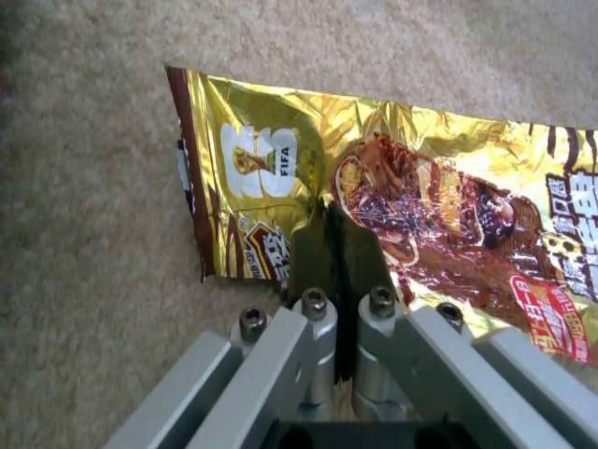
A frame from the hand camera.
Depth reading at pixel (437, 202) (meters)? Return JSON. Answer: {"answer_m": 0.153}
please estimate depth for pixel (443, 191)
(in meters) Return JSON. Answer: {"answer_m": 0.153}
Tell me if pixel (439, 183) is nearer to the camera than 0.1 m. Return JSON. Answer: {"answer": false}
